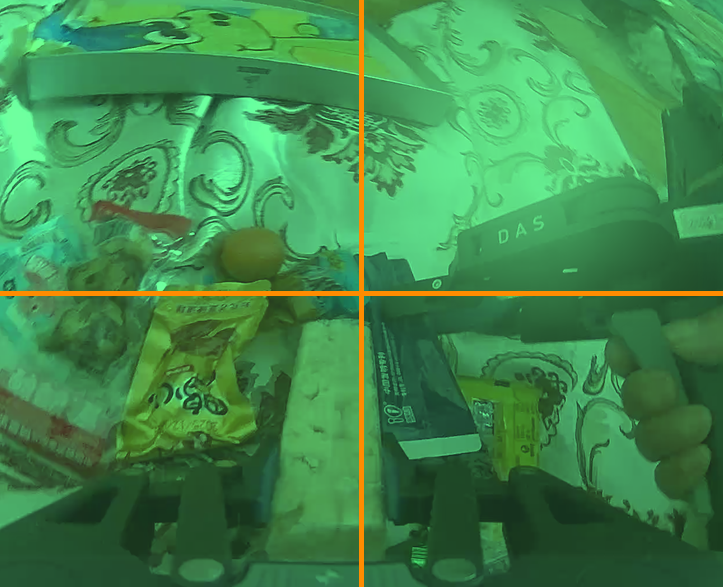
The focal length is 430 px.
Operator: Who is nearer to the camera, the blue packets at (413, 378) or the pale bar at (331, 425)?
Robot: the pale bar
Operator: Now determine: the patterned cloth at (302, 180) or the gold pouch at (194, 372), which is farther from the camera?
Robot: the patterned cloth
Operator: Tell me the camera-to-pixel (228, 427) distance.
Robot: 17.1 centimeters
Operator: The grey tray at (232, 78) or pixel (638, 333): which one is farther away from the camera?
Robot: the grey tray at (232, 78)
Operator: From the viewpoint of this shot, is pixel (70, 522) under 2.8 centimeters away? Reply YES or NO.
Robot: NO
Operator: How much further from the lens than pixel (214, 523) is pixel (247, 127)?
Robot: 21.6 centimeters
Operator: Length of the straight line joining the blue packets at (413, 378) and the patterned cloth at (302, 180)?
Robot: 16.0 centimeters
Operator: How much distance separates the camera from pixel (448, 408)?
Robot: 19.2 centimeters
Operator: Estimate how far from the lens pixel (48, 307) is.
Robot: 17.1 centimeters
